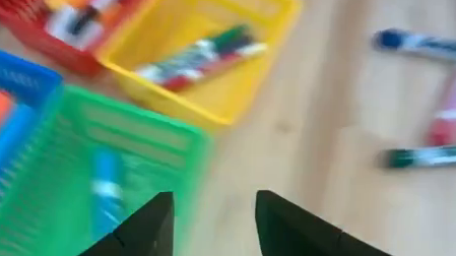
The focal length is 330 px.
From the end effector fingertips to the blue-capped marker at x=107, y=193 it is 0.148 m.
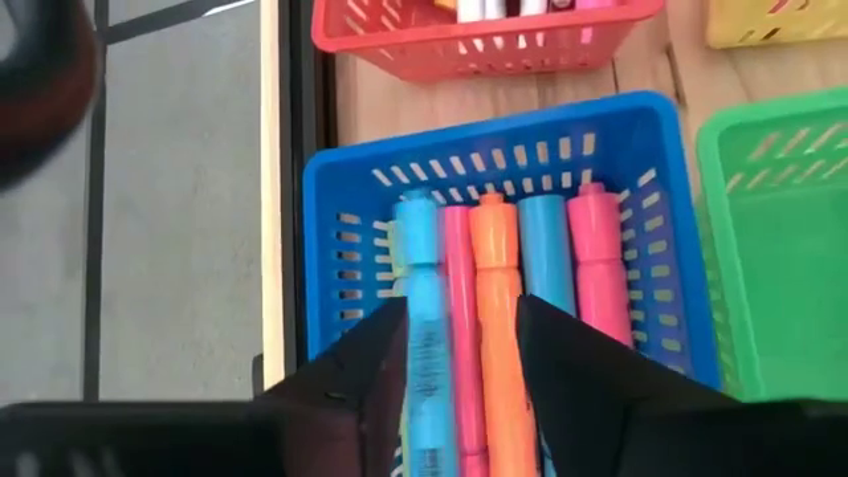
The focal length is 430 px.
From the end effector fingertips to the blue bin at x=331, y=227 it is 0.064 m.
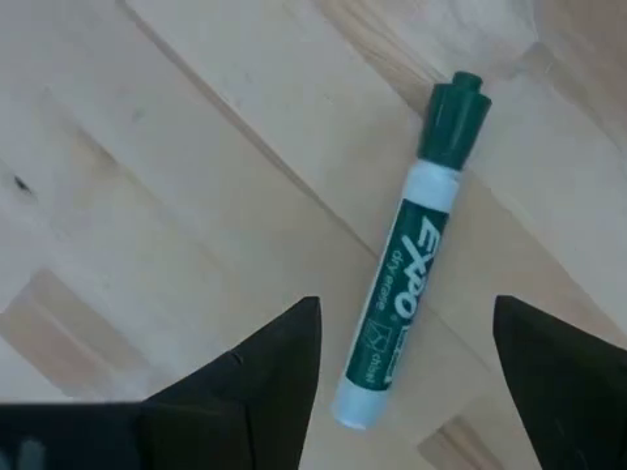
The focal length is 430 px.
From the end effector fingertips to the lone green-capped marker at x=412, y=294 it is 0.030 m.
